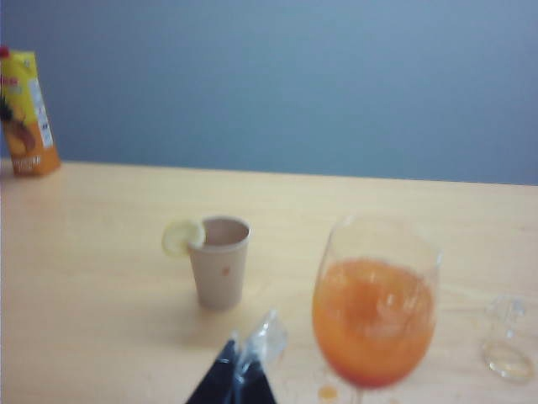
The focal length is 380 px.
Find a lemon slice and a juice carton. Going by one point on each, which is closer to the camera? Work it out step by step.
Lemon slice: pixel (182, 238), depth ≈ 41.5 cm
Juice carton: pixel (27, 114), depth ≈ 73.6 cm
Depths: 41.5 < 73.6
Answer: lemon slice
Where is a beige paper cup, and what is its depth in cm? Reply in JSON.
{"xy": [220, 262], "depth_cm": 41.6}
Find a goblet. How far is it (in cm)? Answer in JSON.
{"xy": [376, 307], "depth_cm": 22.7}
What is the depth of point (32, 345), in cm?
40.5
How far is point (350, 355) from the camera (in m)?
0.222
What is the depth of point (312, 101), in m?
0.859
